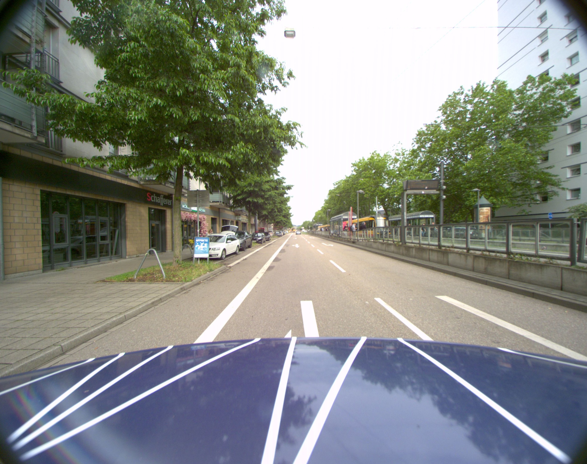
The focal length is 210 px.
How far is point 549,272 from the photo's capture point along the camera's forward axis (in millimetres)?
4262

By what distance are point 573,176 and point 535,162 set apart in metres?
4.42

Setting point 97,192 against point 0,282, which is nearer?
point 0,282

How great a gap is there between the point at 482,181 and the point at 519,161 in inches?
137

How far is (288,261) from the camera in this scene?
11.4 metres

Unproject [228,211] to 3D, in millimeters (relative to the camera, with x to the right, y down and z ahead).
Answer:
(-8878, -3057, 27692)

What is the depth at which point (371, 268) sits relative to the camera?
28.4 ft

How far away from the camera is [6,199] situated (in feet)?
21.0

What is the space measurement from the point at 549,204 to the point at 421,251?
3531cm

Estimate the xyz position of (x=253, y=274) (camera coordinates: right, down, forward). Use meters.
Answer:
(-1.66, 1.61, 8.26)

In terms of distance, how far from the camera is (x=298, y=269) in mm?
8885

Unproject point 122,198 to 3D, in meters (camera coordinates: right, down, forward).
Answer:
(-8.84, -1.84, 10.61)

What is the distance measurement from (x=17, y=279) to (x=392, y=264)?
45.1 ft

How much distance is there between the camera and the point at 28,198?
22.8 feet

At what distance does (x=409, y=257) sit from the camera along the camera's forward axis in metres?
9.54

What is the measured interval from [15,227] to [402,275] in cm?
1283

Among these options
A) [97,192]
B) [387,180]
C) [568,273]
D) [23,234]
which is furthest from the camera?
[387,180]

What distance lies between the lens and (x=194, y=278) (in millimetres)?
7081

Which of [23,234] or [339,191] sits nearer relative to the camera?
[23,234]

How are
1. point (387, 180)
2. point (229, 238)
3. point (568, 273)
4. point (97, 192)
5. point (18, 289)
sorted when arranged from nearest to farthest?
point (568, 273) → point (18, 289) → point (97, 192) → point (229, 238) → point (387, 180)

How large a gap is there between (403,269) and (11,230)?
13.4m

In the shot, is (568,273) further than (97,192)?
No

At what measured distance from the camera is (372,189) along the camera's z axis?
4075 centimetres
